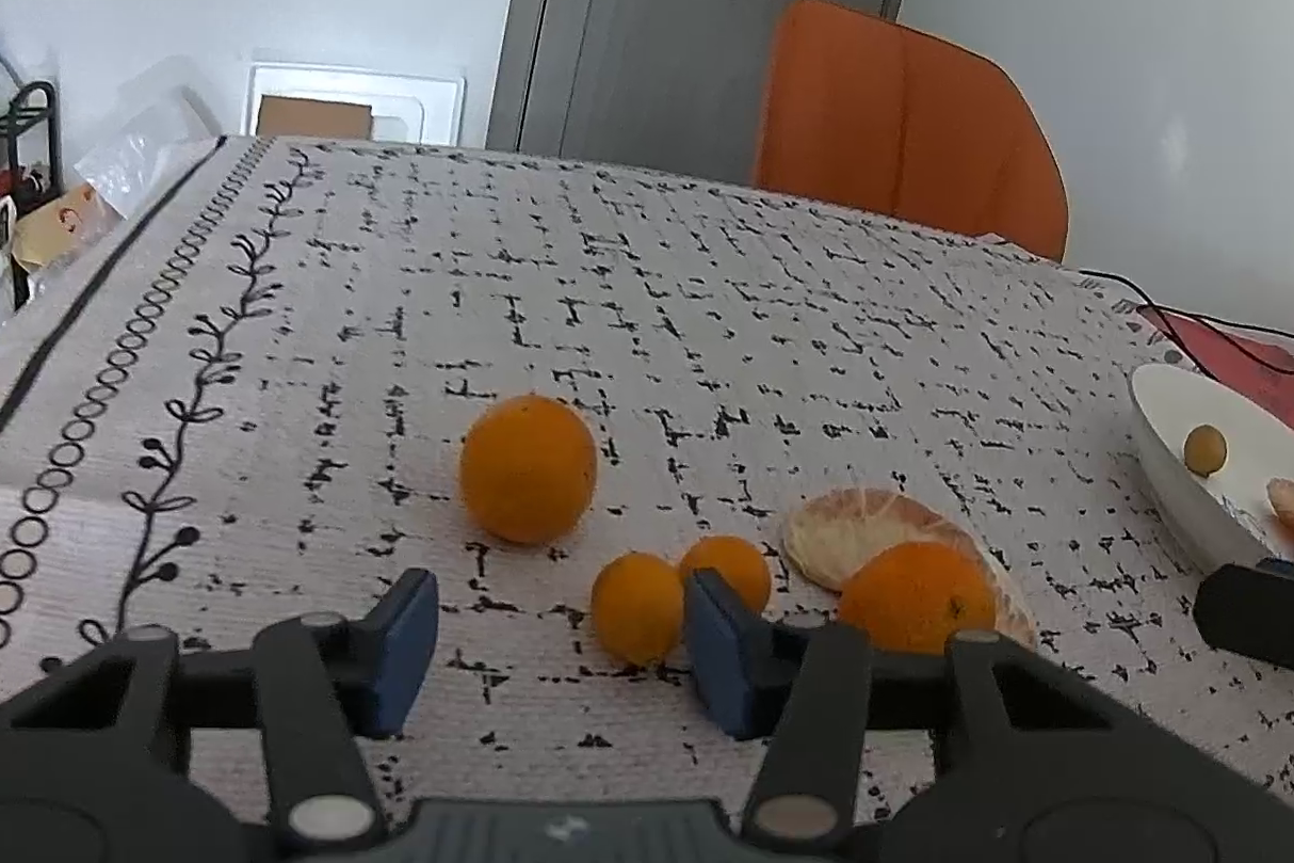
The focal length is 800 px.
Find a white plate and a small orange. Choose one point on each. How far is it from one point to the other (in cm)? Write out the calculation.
White plate: pixel (1222, 515), depth ≈ 22.8 cm
Small orange: pixel (529, 452), depth ≈ 19.8 cm
Difference in the image plane ≈ 26.5 cm
Depth difference = 22.8 − 19.8 = 3.0 cm
Total distance = √(difference in the image plane² + depth difference²) = √(26.5² + 3.0²) = 26.7 cm
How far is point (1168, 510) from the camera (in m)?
0.27
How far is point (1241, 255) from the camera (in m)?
0.79
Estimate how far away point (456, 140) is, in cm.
164.6
